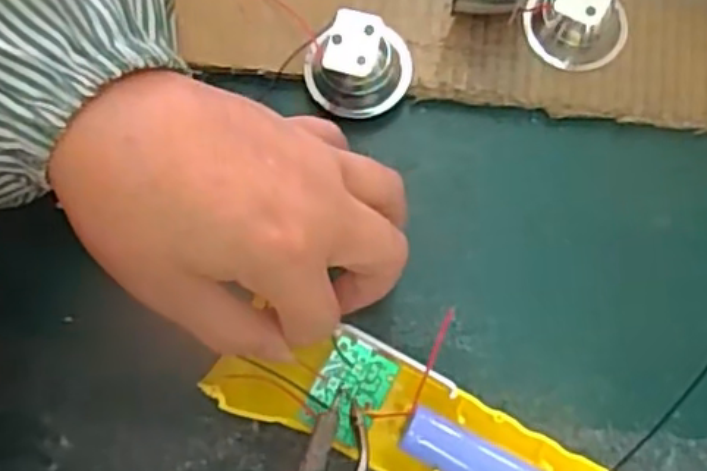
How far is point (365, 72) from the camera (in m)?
0.33
